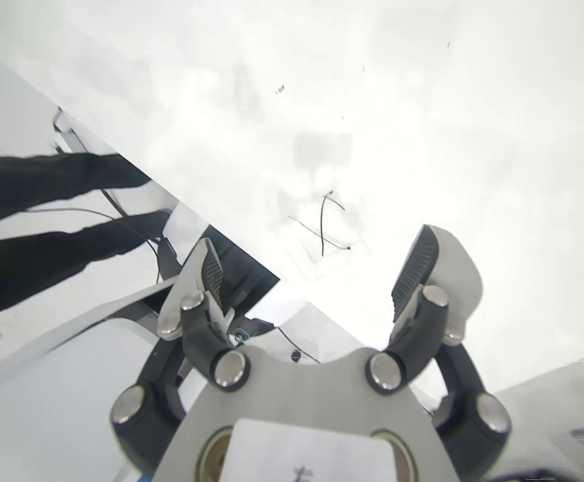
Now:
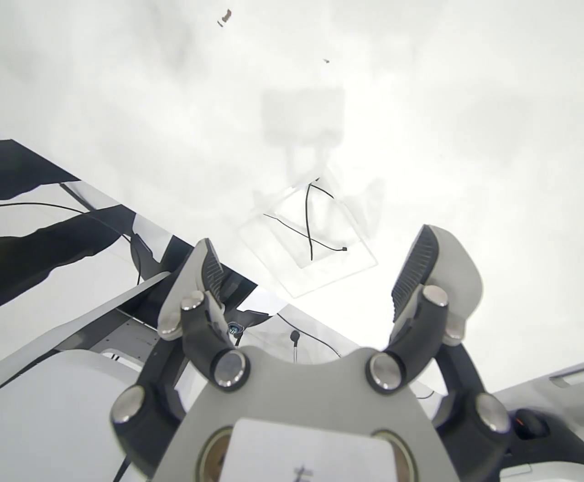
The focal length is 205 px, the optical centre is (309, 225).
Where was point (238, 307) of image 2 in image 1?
[246, 314]
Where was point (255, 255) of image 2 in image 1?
[278, 250]
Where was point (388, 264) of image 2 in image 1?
[384, 263]
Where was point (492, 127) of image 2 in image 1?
[455, 163]
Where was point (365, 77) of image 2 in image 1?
[367, 127]
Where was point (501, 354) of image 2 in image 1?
[483, 355]
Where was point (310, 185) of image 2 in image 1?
[325, 197]
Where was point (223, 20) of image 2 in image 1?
[279, 90]
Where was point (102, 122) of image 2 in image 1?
[185, 145]
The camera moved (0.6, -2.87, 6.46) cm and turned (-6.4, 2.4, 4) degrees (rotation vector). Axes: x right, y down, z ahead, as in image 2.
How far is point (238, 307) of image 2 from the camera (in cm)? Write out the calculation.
Match in image 1: (246, 314)
Lens distortion: small
Without the rotation = (246, 314) rotated by (6.4, -2.4, -4) degrees = (245, 293)
Shift in y = 293 - 307 = -14 px
Pixels from centre = 293 - 225 = 68 px
Depth = (focal length × move down - pixels from centre × move ahead) / shift = (205 × (-2.87) - 68 × 6.46) / (-14) = (-588.35 - 439.28) / (-14) = -1027.63 / (-14) = 73.4 cm
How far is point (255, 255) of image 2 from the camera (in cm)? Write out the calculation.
Match in image 1: (278, 250)
Lens distortion: small
Without the rotation = (278, 250) rotated by (6.4, -2.4, -4) degrees = (270, 229)
Shift in y = 229 - 255 = -26 px
Pixels from centre = 229 - 225 = 4 px
Depth = (focal length × move down - pixels from centre × move ahead) / shift = (205 × (-2.87) - 4 × 6.46) / (-26) = (-588.35 - 25.84) / (-26) = -614.19 / (-26) = 23.6 cm
